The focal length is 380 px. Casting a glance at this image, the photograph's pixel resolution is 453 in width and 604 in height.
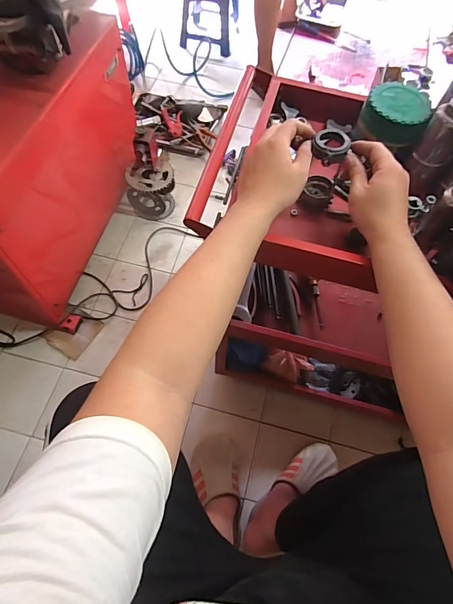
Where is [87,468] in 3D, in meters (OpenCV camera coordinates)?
(-0.094, 0.112, 0.252)

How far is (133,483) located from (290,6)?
2467 mm

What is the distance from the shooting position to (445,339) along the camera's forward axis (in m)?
0.376

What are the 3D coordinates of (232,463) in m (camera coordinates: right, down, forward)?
(0.015, 0.420, 0.978)

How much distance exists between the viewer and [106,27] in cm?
112.2

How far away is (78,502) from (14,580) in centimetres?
4.9

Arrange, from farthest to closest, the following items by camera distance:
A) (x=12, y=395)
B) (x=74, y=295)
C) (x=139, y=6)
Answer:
(x=139, y=6) > (x=74, y=295) > (x=12, y=395)

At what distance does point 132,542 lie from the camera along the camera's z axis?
0.251 m

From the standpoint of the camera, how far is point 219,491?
921mm

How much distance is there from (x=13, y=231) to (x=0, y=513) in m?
1.255

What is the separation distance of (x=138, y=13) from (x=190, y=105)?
1.019 metres

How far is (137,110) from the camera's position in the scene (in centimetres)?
164.9

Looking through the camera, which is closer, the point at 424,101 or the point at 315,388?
the point at 424,101

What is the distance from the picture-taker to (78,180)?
135.9 cm

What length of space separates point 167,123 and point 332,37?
945mm

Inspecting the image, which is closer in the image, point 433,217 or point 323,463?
point 433,217

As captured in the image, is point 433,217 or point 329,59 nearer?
point 433,217

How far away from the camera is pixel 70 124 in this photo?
1238mm

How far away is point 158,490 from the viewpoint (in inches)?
11.32

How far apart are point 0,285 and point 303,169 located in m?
0.991

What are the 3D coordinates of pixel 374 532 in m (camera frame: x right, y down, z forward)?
(0.233, 0.362, 0.590)

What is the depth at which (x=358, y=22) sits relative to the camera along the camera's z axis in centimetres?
184.2

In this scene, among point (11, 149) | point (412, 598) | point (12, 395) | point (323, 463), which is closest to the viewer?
point (412, 598)
